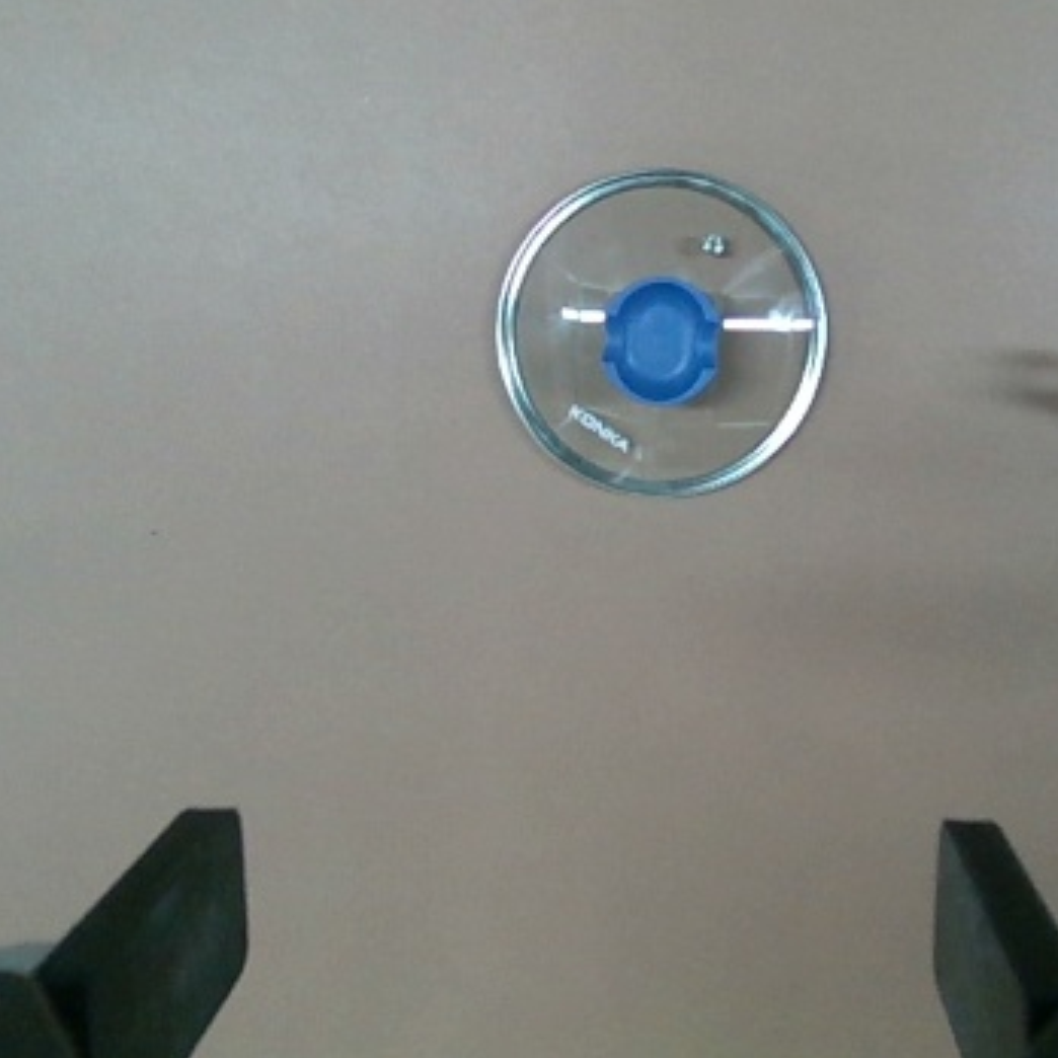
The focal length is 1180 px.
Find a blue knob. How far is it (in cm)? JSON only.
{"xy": [661, 323], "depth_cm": 56.9}
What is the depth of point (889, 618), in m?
0.649
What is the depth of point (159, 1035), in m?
0.127
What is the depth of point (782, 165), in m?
0.617
